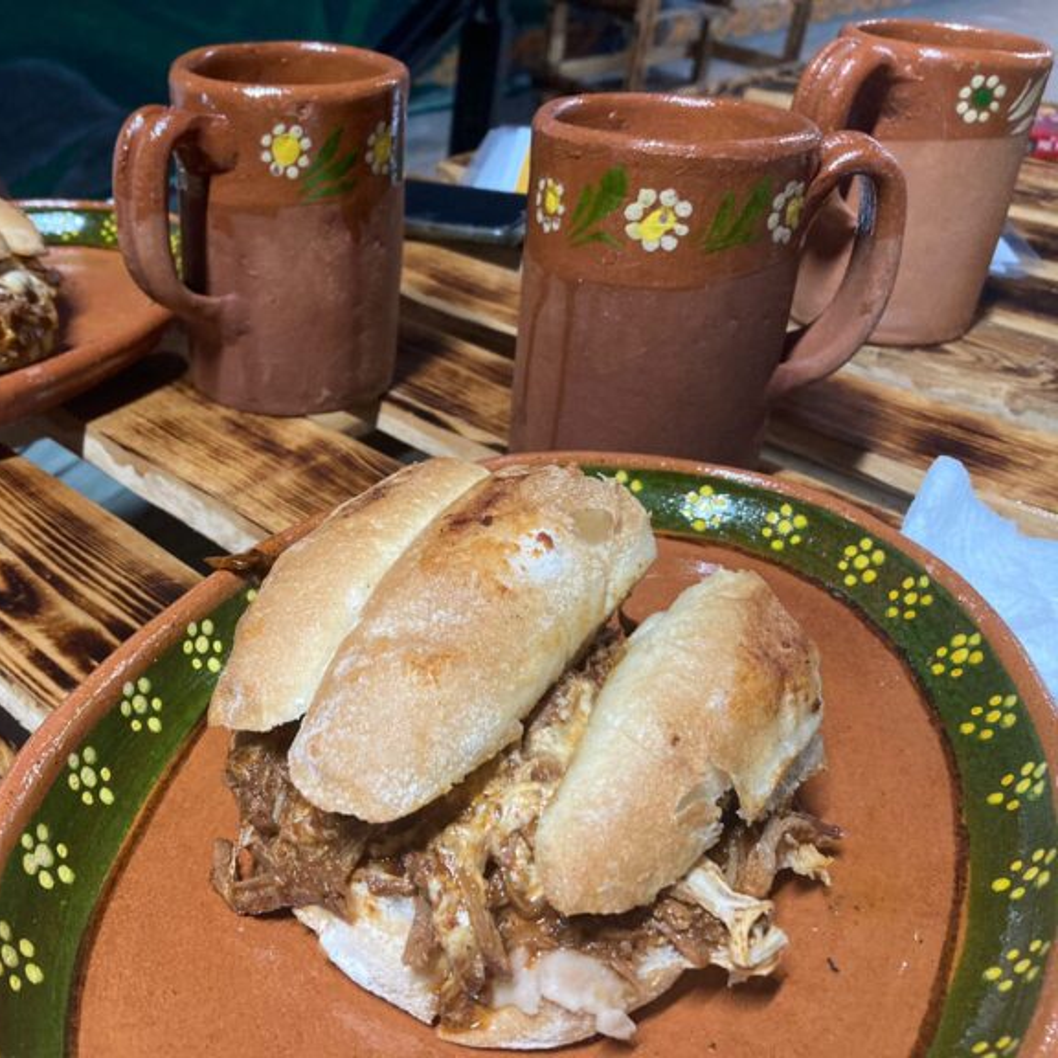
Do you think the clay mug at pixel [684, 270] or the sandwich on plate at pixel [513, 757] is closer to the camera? sandwich on plate
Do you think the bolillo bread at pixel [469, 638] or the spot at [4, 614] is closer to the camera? bolillo bread at pixel [469, 638]
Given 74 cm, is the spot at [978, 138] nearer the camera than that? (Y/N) Y
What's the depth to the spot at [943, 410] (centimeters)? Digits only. 57.9
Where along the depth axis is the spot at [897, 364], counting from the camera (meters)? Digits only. 0.617
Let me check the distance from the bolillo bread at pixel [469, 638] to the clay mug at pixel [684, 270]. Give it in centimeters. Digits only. 16.2
